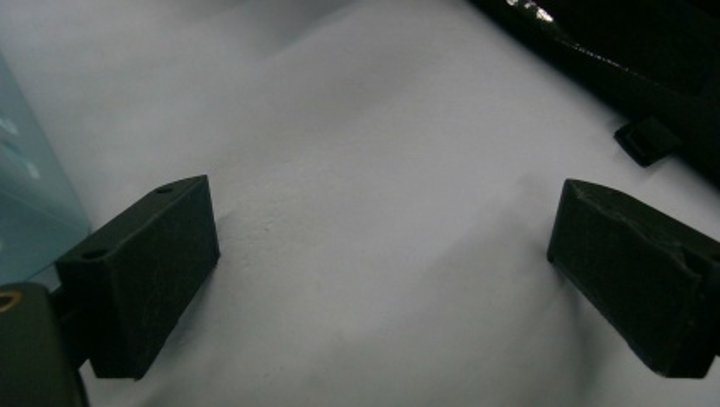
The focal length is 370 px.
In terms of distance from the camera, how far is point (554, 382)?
87mm

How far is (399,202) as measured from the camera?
0.347 feet

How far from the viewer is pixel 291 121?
0.116m

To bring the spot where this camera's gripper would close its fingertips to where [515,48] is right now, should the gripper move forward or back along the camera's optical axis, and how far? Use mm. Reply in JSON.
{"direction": "forward", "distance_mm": 21}

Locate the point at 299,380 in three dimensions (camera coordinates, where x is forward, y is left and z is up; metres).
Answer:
(0.085, 0.014, -0.041)

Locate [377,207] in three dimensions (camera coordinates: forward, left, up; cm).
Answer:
(10.5, -0.6, -0.1)

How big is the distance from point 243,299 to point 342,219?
33 mm

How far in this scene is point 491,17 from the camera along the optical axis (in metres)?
0.140

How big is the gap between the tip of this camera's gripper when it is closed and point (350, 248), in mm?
19

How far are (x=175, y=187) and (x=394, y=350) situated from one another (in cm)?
6.3

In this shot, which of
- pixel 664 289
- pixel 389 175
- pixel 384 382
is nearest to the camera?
pixel 664 289

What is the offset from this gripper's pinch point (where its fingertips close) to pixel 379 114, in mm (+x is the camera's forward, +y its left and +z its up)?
(6, 4, 35)

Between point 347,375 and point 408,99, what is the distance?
0.280 ft

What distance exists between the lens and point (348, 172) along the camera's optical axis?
0.109m

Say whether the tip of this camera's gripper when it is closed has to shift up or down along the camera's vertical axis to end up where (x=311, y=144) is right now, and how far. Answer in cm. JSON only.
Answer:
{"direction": "up", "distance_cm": 2.4}

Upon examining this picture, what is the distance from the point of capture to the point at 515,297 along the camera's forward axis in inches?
3.76

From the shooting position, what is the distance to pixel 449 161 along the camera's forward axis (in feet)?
0.368

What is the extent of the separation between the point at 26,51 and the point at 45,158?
0.055m

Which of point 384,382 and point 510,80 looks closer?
point 384,382

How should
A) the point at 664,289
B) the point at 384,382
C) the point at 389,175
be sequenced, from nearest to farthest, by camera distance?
the point at 664,289, the point at 384,382, the point at 389,175

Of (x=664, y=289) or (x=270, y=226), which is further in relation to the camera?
(x=270, y=226)

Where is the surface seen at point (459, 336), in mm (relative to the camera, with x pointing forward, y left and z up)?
(91, -25, -33)

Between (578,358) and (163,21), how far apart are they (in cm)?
16.7

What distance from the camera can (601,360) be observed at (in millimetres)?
90

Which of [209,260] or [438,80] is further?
[438,80]

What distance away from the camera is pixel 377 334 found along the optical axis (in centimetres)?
9.0
